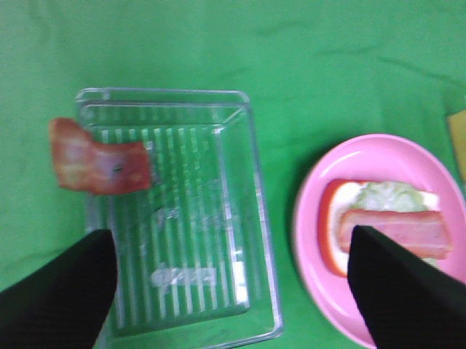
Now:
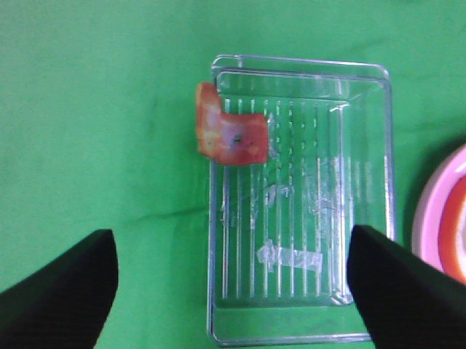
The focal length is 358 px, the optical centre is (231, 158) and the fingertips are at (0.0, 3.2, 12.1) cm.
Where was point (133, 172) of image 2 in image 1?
[7, 213]
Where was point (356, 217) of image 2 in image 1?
[243, 229]
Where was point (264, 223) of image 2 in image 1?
[155, 248]
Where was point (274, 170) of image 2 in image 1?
[159, 195]
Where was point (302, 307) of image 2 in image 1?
[200, 323]
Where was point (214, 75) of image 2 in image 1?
[77, 109]
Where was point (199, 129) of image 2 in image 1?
[57, 164]
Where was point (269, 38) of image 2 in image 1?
[142, 69]
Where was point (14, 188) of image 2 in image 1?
out of view
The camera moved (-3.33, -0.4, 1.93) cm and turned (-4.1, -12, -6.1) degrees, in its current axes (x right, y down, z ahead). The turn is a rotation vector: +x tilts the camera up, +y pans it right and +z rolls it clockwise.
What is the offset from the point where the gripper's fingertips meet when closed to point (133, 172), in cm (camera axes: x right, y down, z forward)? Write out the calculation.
Match in image 1: (7, 213)
Lens distortion: small
Without the rotation = (7, 213) rotated by (4.1, 12, 6.1) degrees = (99, 165)
Shift in x = 99 - 133 = -34 px
Pixels from centre = 99 - 231 = -132 px
Depth = (focal length · move right - pixels from centre · move ahead) / shift = (358 · (-3.33) - (-132) · 1.93) / (-34) = (-1192.14 - (-254.76)) / (-34) = -937.38 / (-34) = 27.6 cm
Right of the camera = (x - centre x) · depth / focal length = (133 - 231) · 27.6 / 358 = -7.6 cm
Down from the camera = (y - centre y) · depth / focal length = (172 - 158) · 27.6 / 358 = 1.1 cm
Offset = (right, down, depth) - fingertips = (-7.6, 1.1, 27.6) - (0.0, 3.2, 12.1) = (-7.6, -2.1, 15.5) cm
Between the fingers? no
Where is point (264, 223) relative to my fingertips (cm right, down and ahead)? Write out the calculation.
Match in image 1: (155, 248)
Lens distortion: small
Without the rotation = (155, 248) rotated by (4.1, 12, 6.1) degrees = (224, 215)
Shift in x = 224 - 264 = -40 px
Pixels from centre = 224 - 231 = -7 px
Depth = (focal length · move right - pixels from centre · move ahead) / shift = (358 · (-3.33) - (-7) · 1.93) / (-40) = (-1192.14 - (-13.51)) / (-40) = -1178.63 / (-40) = 29.5 cm
Right of the camera = (x - centre x) · depth / focal length = (264 - 231) · 29.5 / 358 = 2.7 cm
Down from the camera = (y - centre y) · depth / focal length = (223 - 158) · 29.5 / 358 = 5.4 cm
Offset = (right, down, depth) - fingertips = (2.7, 5.4, 29.5) - (0.0, 3.2, 12.1) = (2.7, 2.2, 17.4) cm
Between the fingers? no
